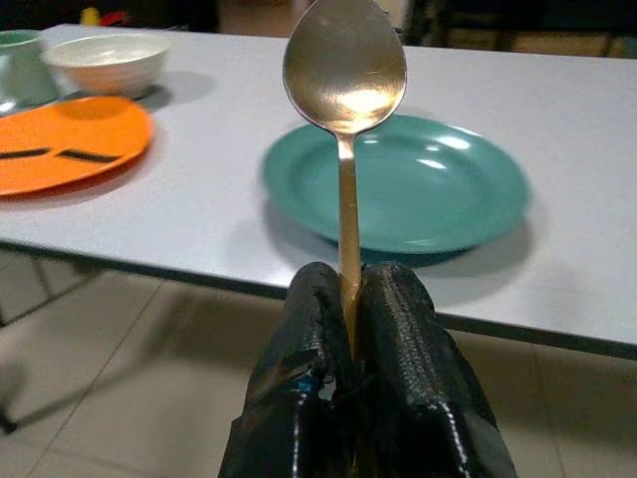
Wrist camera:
Prompt: Report the depth value at the gold spoon at (343,81).
Options: 0.13 m | 0.07 m | 0.03 m | 0.27 m
Response: 0.13 m

Prompt: What's the range from the camera to point (309,149)?
Options: 0.39 m | 0.23 m
Response: 0.39 m

Prompt: Point (301,284) — depth?
Options: 0.17 m | 0.37 m | 0.04 m | 0.08 m
Response: 0.08 m

Prompt: Distance between point (621,290) and the gold spoon at (343,81) please
Options: 0.27 m | 0.14 m
Response: 0.27 m

Prompt: Depth estimate for point (621,290), please.
Options: 0.39 m | 0.14 m | 0.20 m | 0.28 m
Response: 0.28 m

Prompt: Estimate the distance between the camera and point (376,173).
Options: 0.39 m | 0.85 m | 1.83 m
Response: 0.39 m

